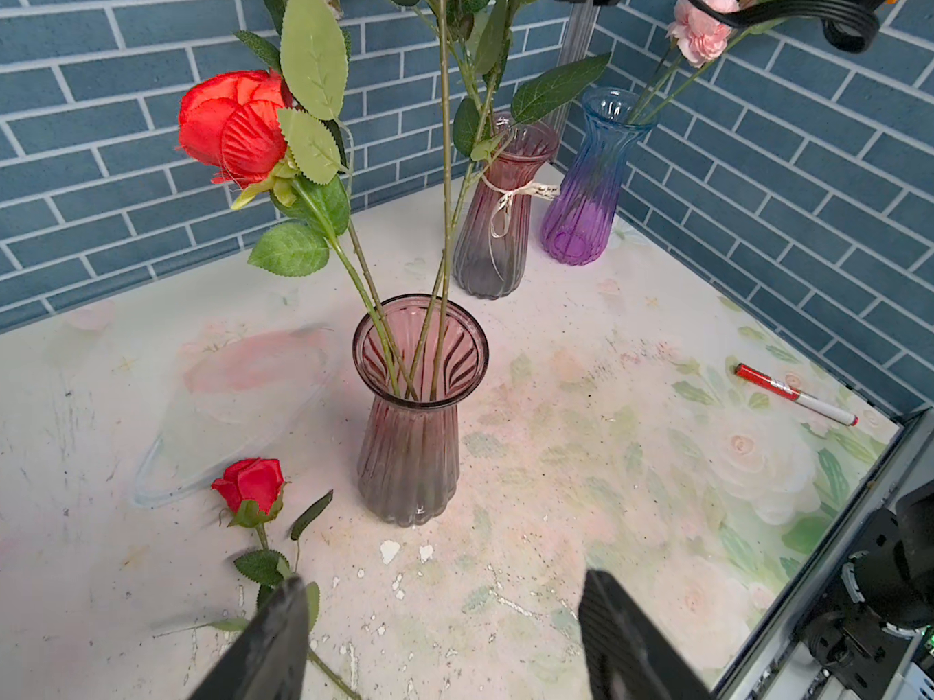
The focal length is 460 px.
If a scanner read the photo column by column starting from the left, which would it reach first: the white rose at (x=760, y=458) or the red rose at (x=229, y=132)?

The red rose

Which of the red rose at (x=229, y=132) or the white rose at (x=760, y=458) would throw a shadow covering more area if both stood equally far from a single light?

The white rose

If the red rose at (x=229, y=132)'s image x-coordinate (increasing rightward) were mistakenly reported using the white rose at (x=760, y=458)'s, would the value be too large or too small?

Too large

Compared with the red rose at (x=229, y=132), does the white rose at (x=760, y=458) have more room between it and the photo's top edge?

Yes

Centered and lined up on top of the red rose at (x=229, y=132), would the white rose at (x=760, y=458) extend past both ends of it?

Yes

